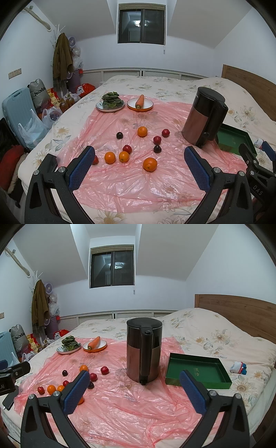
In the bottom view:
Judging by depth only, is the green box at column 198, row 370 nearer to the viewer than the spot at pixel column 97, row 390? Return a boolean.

False

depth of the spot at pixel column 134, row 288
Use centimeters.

Roughly 193.4 cm.

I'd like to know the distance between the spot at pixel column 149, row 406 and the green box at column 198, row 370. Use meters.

Roughly 0.308 m.

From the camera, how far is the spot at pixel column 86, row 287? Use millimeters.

Roughly 1812 mm.

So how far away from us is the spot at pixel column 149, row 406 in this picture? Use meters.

Roughly 0.265 m.

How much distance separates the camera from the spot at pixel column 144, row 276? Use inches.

Roughly 73.1 in.

